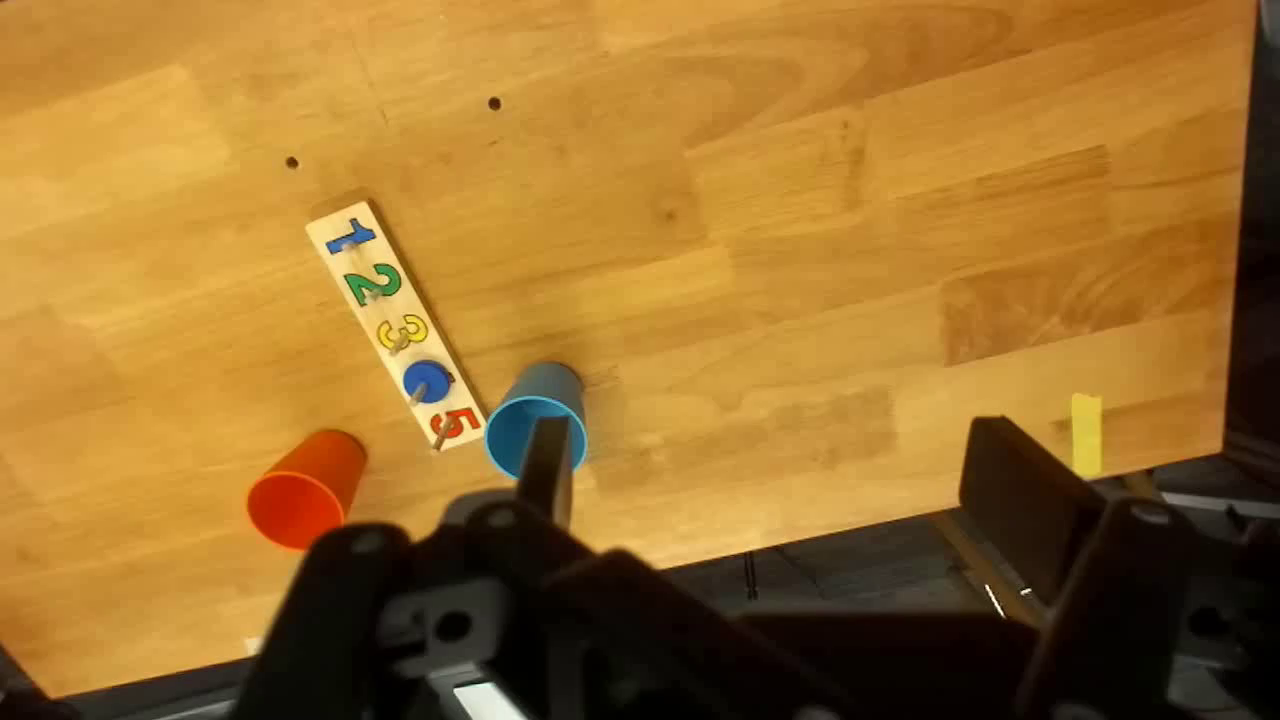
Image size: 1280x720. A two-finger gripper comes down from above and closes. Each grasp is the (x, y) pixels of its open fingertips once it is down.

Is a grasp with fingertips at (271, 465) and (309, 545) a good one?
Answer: No

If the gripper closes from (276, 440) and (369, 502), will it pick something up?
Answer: Yes

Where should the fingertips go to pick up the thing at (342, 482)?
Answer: [[274, 448], [359, 506]]

